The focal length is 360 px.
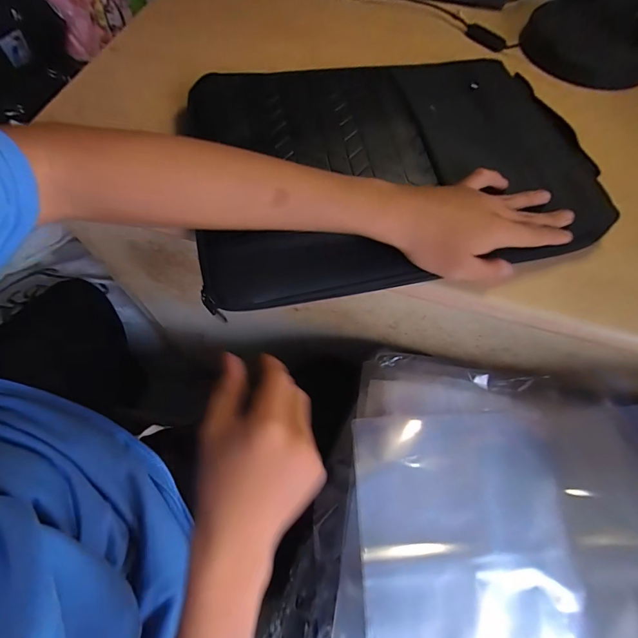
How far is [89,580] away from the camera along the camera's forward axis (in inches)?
9.80

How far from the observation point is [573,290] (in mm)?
320

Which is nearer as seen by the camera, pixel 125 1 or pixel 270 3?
pixel 270 3

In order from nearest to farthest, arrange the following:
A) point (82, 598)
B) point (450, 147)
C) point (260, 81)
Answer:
point (82, 598) → point (450, 147) → point (260, 81)

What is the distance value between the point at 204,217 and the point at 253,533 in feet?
0.698

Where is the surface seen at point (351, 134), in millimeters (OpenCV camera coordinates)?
(32, -179, 349)

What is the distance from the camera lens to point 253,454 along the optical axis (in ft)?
0.735

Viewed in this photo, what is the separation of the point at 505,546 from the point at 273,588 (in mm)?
504

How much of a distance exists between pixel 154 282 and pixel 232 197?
30.9 cm

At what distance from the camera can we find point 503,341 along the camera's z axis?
0.391 metres

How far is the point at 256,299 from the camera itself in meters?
0.293

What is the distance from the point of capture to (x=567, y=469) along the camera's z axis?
0.382 m

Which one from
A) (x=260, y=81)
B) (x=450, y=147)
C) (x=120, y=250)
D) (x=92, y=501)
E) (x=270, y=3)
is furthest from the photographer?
(x=270, y=3)

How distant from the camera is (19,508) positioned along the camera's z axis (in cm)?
26.1

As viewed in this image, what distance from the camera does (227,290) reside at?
0.953ft

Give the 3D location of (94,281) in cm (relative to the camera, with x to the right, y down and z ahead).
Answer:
(-42.8, -7.1, 68.5)

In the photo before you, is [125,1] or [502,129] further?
[125,1]

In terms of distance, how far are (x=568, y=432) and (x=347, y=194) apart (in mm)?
367

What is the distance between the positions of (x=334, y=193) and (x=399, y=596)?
34.8 cm

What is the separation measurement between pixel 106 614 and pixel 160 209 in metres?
0.273

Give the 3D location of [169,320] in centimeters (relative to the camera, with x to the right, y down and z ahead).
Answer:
(-26.4, 0.3, 63.6)

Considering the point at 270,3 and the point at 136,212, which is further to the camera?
the point at 270,3

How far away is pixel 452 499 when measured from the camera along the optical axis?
1.199 ft
